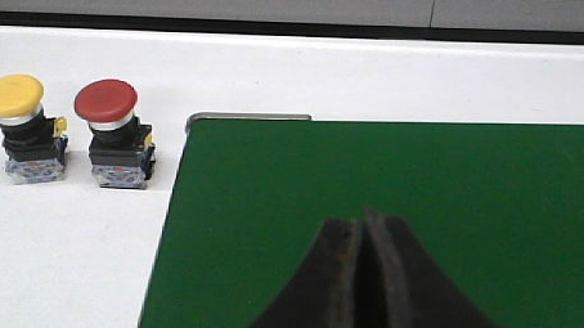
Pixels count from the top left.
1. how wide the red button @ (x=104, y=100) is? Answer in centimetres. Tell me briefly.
The red button @ (x=104, y=100) has a width of 3.7 centimetres.
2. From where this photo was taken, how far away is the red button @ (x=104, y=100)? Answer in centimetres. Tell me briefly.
From where the picture was taken, the red button @ (x=104, y=100) is about 40.6 centimetres away.
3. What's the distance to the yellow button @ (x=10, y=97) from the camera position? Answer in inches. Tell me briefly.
The depth of the yellow button @ (x=10, y=97) is 16.0 inches.
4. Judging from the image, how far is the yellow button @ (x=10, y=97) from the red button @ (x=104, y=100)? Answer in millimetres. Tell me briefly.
The straight-line distance between the yellow button @ (x=10, y=97) and the red button @ (x=104, y=100) is 59 millimetres.
